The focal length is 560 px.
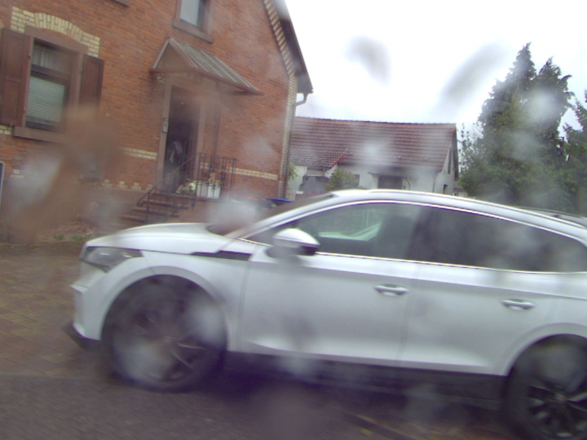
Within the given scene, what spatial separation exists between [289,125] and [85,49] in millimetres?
7134

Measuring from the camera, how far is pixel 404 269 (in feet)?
12.7

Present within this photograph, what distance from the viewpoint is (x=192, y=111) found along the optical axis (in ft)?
53.5

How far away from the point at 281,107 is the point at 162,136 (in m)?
4.78

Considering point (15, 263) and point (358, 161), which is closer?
point (15, 263)

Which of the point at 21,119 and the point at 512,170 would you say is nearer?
the point at 21,119

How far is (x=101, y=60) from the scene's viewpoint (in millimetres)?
11013

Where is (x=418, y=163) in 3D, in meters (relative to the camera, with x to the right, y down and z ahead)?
(7.09, -3.08, 31.03)

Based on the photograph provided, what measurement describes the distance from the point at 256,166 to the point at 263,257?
12.0 meters

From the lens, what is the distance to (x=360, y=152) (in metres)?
32.9

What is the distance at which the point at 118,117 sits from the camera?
1152 cm

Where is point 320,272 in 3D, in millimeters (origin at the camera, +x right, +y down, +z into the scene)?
(185, 344, 3803)

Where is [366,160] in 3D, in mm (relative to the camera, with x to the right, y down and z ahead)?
(4309, -3331, 32229)

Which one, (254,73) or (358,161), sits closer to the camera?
(254,73)

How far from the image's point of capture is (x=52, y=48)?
399 inches

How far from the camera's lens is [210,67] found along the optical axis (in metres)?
12.4

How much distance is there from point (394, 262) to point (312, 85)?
13719mm

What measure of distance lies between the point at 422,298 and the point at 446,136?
29.8m

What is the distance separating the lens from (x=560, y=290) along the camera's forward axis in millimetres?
3853

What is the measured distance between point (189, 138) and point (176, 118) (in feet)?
3.55

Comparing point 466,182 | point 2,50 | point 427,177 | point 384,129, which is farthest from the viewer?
point 384,129

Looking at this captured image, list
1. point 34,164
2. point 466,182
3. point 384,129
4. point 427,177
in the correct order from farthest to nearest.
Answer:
point 384,129
point 427,177
point 466,182
point 34,164

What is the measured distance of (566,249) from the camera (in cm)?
397
